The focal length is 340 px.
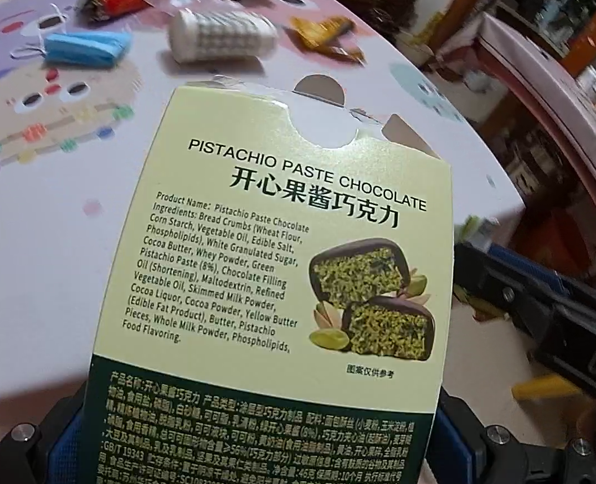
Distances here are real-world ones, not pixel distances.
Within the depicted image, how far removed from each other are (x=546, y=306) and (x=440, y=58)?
3.900ft

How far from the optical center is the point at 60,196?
0.553 ft

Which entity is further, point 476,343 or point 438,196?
point 476,343

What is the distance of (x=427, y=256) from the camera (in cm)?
8.5

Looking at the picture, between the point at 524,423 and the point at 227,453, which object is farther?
the point at 524,423

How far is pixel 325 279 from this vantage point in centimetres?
7.8

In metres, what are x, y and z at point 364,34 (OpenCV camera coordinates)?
(0.103, -0.297, 0.419)

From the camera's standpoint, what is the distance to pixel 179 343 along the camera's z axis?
0.223 feet

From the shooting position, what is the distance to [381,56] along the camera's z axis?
0.39m

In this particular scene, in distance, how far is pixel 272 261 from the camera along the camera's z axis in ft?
0.25

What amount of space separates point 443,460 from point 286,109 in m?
0.10

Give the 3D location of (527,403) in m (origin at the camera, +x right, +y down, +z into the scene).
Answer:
(0.873, 0.563, 0.949)

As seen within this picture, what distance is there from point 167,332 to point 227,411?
22mm

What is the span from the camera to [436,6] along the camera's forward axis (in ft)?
5.53

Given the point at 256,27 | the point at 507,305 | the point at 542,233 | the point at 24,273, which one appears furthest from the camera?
the point at 542,233

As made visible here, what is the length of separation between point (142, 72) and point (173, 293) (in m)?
0.26

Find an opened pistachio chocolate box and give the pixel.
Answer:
[270, 292]

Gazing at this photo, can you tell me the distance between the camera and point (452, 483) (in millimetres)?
63
